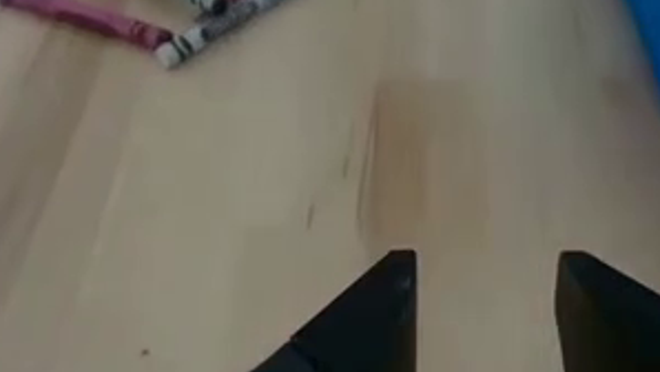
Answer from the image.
- What is the distance between point (652, 189) and point (399, 29), measured point to point?
[a] 12.6cm
[b] 21.5cm
- [a] 12.6cm
- What depth does the camera see point (463, 60) at?
[a] 30.1cm
[b] 16.3cm
- [a] 30.1cm
- Calculate the distance from point (196, 58) to point (652, 164).
[a] 11.5cm
[b] 18.9cm
- [b] 18.9cm
- From where this photo was taken, how far away is point (410, 120)?
[a] 28.3cm
[b] 41.7cm
- [a] 28.3cm
- Depth to point (196, 58), please.
[a] 110.3cm
[b] 30.1cm
[c] 211.1cm
[d] 57.6cm
- [b] 30.1cm
- Which has more distance from the camera: point (399, 29) or point (652, 189)?
[a] point (652, 189)
[b] point (399, 29)
- [b] point (399, 29)
